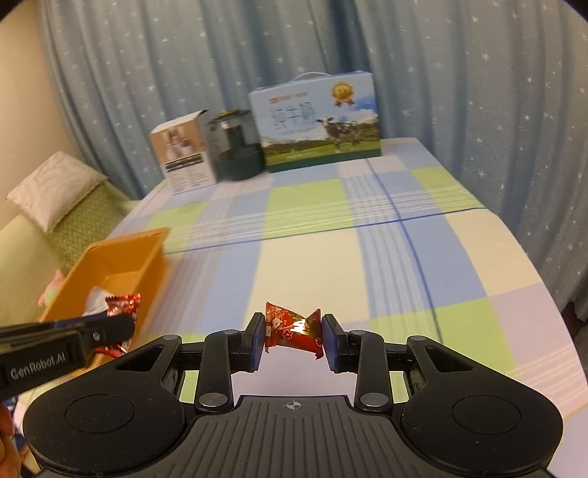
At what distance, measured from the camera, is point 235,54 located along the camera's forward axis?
0.705 meters

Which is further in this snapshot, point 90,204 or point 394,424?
point 90,204

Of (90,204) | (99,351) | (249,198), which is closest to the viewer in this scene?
(99,351)

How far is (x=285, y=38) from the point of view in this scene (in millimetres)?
580

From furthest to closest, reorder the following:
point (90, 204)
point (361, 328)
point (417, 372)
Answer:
point (90, 204) → point (361, 328) → point (417, 372)

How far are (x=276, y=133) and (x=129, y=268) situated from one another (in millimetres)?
425

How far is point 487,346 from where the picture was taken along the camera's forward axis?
0.221 metres

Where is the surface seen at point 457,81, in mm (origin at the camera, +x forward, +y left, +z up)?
(550, -456, 479)

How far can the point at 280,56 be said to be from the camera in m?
0.725

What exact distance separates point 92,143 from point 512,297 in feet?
5.935

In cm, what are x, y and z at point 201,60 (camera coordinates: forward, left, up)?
(74.6, 31.9, 67.8)

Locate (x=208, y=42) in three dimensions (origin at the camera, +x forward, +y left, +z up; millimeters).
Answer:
(693, 284, 713)

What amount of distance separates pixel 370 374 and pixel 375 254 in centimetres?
31.2

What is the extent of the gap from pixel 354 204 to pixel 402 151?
0.276m

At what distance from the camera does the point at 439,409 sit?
0.049m

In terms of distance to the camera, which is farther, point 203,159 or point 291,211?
point 203,159

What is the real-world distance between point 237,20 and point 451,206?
818 mm

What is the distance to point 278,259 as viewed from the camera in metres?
0.398

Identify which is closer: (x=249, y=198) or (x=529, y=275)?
(x=529, y=275)

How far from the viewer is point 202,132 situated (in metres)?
0.594

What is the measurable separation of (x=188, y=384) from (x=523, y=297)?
0.396 meters

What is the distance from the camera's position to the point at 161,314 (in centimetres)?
35.8

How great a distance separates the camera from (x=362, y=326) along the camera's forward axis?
28.4 centimetres
